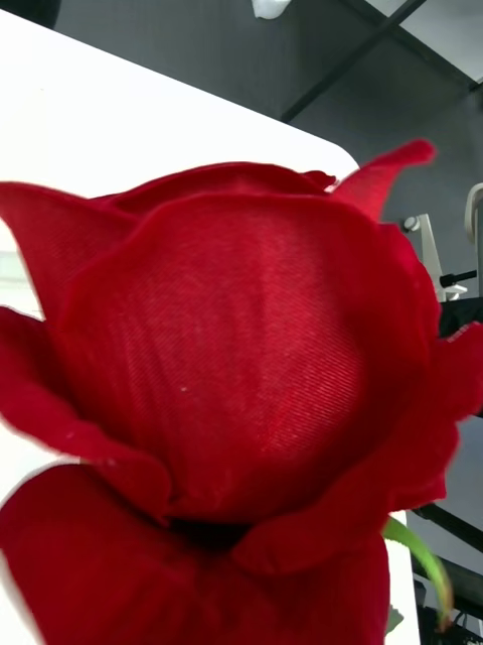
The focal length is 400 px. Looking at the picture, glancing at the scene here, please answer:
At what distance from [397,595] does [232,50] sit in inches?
62.60

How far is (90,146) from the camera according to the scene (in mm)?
257

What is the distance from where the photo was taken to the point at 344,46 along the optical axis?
1754 mm

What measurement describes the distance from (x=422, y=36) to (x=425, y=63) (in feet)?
0.442

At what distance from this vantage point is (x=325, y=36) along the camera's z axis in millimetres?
1690

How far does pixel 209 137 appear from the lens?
313 mm

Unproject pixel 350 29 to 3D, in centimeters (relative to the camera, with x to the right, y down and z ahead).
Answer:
(52.8, -135.9, 180.7)

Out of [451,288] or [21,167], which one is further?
[451,288]

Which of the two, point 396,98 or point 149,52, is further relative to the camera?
point 396,98

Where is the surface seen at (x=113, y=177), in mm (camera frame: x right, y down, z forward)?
(-82, -97, 263)

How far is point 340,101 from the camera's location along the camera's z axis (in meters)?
1.657

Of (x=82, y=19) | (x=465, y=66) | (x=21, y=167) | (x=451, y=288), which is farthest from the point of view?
(x=465, y=66)

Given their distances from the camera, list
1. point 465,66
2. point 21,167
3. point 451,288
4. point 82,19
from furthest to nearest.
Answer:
point 465,66, point 451,288, point 82,19, point 21,167

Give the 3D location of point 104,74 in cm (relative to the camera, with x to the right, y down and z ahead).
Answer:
(-9.1, -17.3, 27.0)

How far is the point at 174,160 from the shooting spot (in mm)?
291

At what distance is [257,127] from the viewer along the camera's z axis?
34.3 centimetres

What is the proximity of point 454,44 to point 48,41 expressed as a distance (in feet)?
8.540

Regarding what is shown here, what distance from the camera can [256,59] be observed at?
56.43 inches

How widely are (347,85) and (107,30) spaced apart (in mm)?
1051

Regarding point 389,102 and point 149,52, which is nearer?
point 149,52

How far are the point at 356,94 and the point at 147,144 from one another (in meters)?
1.799

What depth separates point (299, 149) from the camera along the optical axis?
1.209 feet

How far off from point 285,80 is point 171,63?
0.491m
